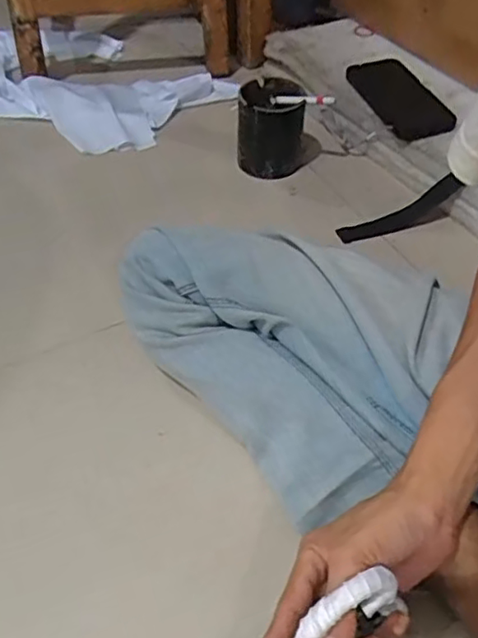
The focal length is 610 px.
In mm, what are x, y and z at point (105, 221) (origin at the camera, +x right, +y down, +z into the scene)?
(-159, -116, 743)

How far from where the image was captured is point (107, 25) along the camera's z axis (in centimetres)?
103.4

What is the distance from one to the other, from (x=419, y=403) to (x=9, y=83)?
717 mm

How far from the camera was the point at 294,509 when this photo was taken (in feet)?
1.528

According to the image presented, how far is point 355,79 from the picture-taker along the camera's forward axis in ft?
2.759

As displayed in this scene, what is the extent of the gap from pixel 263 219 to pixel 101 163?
22.2cm

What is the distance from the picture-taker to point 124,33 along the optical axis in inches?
41.79

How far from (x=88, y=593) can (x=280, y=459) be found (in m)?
0.172

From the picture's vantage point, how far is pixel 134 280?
51.8 cm

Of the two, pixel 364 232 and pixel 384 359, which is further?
pixel 364 232

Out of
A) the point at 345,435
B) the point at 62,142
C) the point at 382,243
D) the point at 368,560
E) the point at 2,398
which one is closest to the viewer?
the point at 368,560

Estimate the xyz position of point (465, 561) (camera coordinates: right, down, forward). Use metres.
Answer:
(0.157, 0.168, 0.416)

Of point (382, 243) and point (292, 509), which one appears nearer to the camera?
point (292, 509)

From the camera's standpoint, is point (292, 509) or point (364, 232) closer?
point (292, 509)

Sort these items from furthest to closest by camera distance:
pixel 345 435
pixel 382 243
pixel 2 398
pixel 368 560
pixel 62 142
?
1. pixel 62 142
2. pixel 382 243
3. pixel 2 398
4. pixel 345 435
5. pixel 368 560

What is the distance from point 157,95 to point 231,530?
0.645m

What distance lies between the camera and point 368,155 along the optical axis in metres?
0.815

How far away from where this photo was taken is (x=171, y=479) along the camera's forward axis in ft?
1.646

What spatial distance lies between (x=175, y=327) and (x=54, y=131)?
1.595 feet

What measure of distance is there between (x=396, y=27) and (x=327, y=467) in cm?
73.2

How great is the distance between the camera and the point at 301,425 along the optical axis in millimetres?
464

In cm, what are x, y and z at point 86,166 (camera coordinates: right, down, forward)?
(-19.2, -19.3, 78.8)

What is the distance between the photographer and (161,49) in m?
1.018
